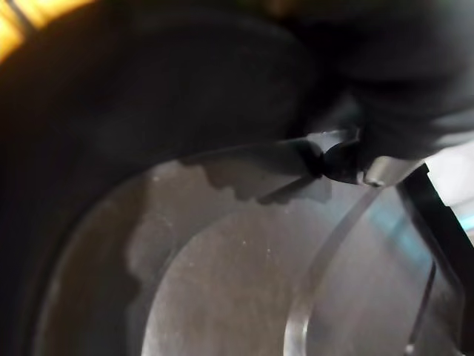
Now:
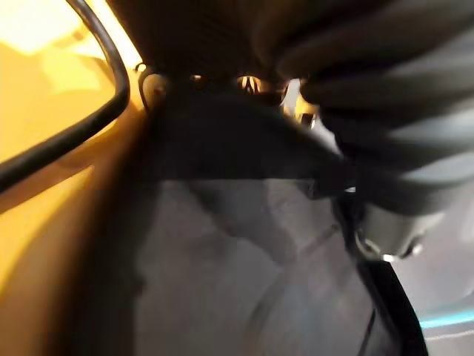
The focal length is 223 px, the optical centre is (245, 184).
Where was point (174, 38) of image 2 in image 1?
moved
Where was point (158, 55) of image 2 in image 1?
moved
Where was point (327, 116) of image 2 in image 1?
on the gripper
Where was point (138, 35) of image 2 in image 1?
moved
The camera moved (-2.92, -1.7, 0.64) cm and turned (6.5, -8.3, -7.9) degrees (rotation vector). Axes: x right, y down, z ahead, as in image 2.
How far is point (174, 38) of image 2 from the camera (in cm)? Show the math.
Match in image 1: it moved, so can't triangulate
Depth ≈ 6.4 cm
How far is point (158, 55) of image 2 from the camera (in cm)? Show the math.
Match in image 1: it moved, so can't triangulate
Depth ≈ 7.3 cm
